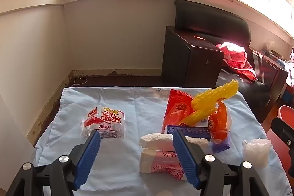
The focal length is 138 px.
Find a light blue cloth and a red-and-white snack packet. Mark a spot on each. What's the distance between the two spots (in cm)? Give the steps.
Light blue cloth: at (116, 160), depth ≈ 20.9 cm
Red-and-white snack packet: at (105, 123), depth ≈ 23.0 cm
Gap across the image ≈ 6.2 cm
Depth gap = 23.0 - 20.9 = 2.1 cm
Distance = √(gap across the image² + depth gap²) = √(6.2² + 2.1²) = 6.5 cm
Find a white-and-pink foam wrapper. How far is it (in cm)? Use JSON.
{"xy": [158, 155], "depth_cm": 16.8}
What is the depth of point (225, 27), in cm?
90.2
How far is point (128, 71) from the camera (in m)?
1.412
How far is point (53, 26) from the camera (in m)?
0.879
